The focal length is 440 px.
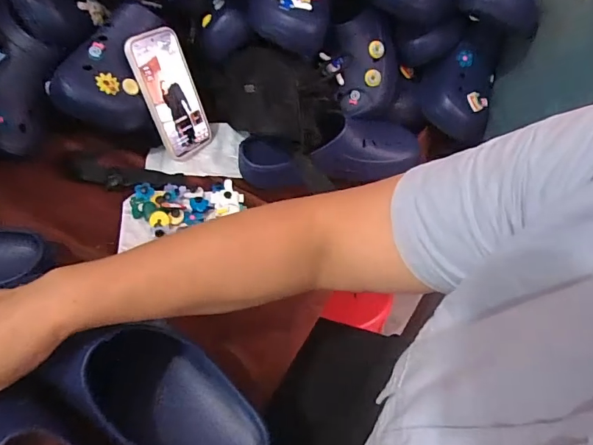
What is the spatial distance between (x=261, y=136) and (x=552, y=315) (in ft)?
1.585

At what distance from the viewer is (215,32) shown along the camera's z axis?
2.157ft

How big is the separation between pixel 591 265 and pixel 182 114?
21.58 inches

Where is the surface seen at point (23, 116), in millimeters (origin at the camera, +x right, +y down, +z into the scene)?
(-359, -139, 582)

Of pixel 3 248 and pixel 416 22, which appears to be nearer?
pixel 3 248

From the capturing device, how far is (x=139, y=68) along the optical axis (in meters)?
0.573

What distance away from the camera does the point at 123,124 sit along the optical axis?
0.607 meters

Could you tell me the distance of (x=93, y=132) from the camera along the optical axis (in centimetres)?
64.5

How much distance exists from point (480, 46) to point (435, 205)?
20.38 inches

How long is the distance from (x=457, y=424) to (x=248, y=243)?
0.671 ft

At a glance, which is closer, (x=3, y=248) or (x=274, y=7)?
(x=3, y=248)

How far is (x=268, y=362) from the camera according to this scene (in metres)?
0.471

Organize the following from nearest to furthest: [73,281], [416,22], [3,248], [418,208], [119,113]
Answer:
[418,208]
[73,281]
[3,248]
[119,113]
[416,22]

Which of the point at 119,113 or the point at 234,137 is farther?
the point at 234,137

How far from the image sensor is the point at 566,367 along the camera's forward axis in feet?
0.612

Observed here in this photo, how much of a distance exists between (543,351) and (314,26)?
0.516 metres

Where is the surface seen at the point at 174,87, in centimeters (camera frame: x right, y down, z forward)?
(-16.9, -18.7, 61.5)

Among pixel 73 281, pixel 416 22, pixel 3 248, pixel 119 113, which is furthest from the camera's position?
pixel 416 22

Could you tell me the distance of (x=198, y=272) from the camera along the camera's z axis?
0.357m

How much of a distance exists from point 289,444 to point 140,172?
391 millimetres

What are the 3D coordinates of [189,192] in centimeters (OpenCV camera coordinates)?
(-14.5, -4.0, 59.9)

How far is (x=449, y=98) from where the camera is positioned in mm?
655

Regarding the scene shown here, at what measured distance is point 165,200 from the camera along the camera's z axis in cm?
58.4
